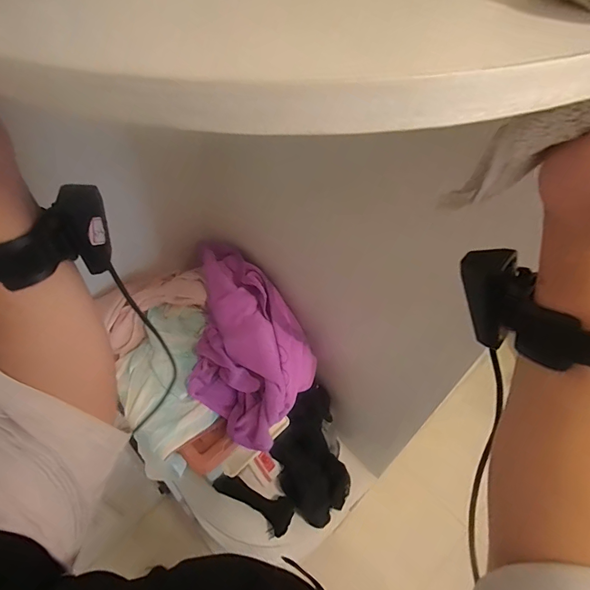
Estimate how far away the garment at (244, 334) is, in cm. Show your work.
Edges: (256, 265), (238, 444)
True size ≈ 35.7 cm
Size in pixels = √((256 - 238)² + (444 - 265)²) = 180 px
Focal length ≈ 380 px
Distance from the camera = focal length × true size / size in pixels = 380 × 35.7 / 180 = 75.4 cm
